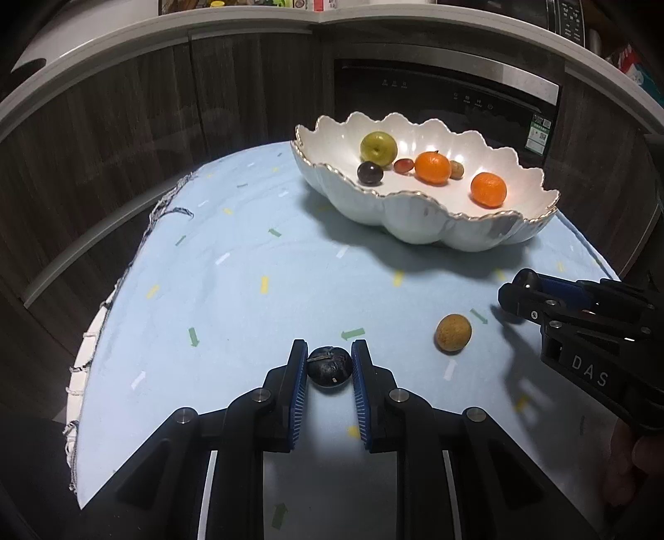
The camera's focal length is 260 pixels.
From the lens, point 179,412 is about 6.2 cm away.
The depth of point 170,194 is 28.8 cm.
The distance between the lens and point 315,220 is 22.9 cm.
In camera coordinates, point 494,130 has a depth of 39.1 cm.
Point 266,245 is at a depth of 20.6 cm.
The camera sees point 373,377 at a depth of 8.8 cm.
